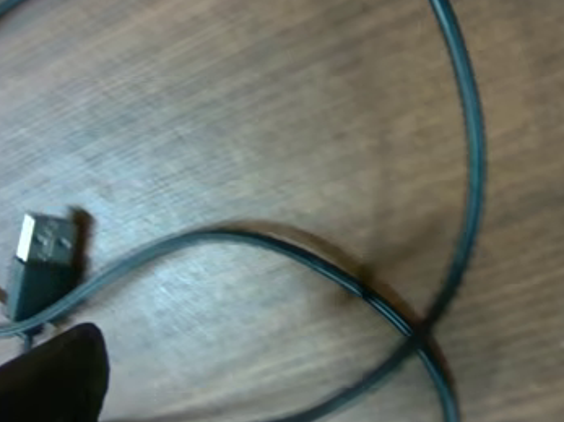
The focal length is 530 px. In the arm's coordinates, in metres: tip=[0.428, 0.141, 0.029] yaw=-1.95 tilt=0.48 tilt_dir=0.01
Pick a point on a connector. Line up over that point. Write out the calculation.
Connector: pixel (43, 275)
Going straight down, the gripper lands at: (386, 300)
Offset right in the picture ~ -0.098 m
Offset up in the picture ~ 0.002 m
Picture right, in the arm's axes = (cos(yaw), sin(yaw)) = (cos(-1.95), sin(-1.95)) = (-0.370, -0.929)
Picture up, in the arm's axes = (-sin(yaw), cos(yaw)) = (0.929, -0.370)
Move = offset right * picture right + offset up * picture up = -0.098 * (-0.370, -0.929) + 0.002 * (0.929, -0.370) = (0.038, 0.090) m
Goal = tip + move = (0.428, 0.141) + (0.038, 0.090) = (0.466, 0.231) m
Distance to move = sqrt(0.038**2 + 0.090**2) = 0.098 m
Lined up before the move (within 0.02 m)? 0.098 >= 0.02, so no
